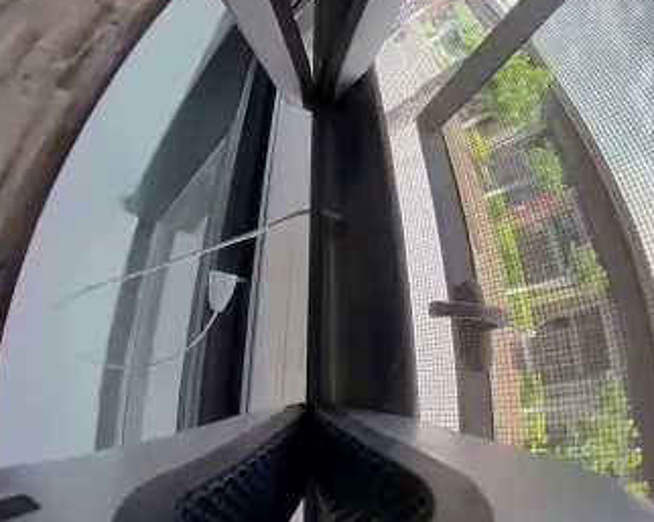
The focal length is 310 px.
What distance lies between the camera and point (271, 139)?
0.884 ft

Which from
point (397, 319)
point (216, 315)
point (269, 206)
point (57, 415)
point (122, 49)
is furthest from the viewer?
point (122, 49)

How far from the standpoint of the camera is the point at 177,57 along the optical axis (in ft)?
3.915

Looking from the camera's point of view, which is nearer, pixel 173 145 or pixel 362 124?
pixel 362 124

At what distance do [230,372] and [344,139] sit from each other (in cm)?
16.2

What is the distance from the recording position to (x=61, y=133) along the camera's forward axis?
832 mm

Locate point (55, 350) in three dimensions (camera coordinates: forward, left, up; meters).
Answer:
(0.650, 0.742, -0.252)

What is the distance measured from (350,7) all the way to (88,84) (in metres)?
1.396

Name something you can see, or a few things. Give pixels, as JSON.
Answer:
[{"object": "bar", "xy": [360, 258]}]

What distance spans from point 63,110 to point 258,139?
117.4 centimetres

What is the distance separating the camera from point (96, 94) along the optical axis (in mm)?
947

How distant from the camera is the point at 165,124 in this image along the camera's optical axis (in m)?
1.070

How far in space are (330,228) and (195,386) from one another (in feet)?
0.449

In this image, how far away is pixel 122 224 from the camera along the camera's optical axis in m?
0.875

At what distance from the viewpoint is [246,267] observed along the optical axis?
0.223 meters

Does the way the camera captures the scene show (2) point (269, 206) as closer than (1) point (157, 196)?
Yes

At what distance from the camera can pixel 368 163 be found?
0.143 metres

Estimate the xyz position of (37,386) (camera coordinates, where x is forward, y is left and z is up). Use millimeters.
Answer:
(587, 765, -343)
